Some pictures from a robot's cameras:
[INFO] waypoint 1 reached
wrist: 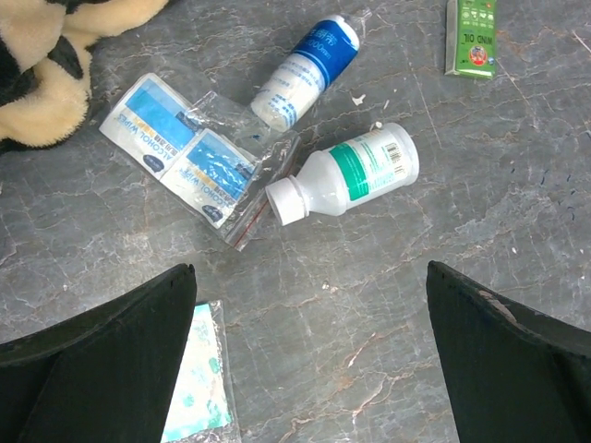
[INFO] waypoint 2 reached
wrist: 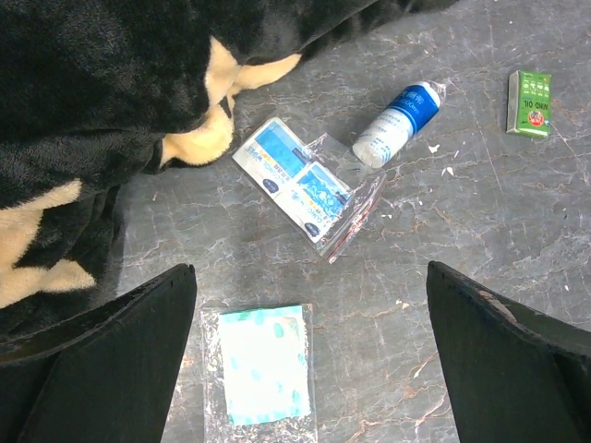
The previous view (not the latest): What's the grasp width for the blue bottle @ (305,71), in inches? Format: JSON {"result_in": 1.2}
